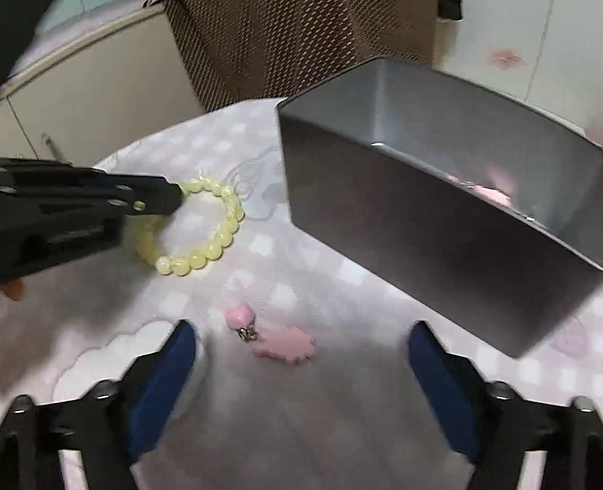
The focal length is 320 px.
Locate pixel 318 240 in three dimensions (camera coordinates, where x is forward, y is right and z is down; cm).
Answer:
(16.9, 0.9, -0.2)

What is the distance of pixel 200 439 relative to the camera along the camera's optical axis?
0.109 meters

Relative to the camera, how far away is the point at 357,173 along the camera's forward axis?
11.8 centimetres

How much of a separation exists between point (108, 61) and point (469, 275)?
77.6cm

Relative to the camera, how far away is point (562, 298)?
0.082m

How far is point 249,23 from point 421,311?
651 mm

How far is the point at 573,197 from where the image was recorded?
130 mm

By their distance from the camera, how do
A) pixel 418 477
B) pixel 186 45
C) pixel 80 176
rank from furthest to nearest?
1. pixel 186 45
2. pixel 80 176
3. pixel 418 477

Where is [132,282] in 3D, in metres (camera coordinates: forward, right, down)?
(0.159, -0.092, 0.021)

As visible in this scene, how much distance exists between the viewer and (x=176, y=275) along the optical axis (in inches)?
6.31

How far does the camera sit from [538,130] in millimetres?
128

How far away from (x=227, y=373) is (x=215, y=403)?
14 mm

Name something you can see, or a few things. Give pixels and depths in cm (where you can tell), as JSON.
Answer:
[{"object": "bracelet", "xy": [218, 234]}, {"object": "pink charm", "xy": [273, 337], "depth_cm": 13.5}, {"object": "grey metal box", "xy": [434, 213], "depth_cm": 10.4}]

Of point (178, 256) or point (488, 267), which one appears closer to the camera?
point (488, 267)

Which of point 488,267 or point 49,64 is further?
point 49,64

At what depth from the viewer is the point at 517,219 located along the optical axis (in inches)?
3.18

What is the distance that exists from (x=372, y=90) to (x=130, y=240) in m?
0.170

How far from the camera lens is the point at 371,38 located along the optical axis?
52.4cm
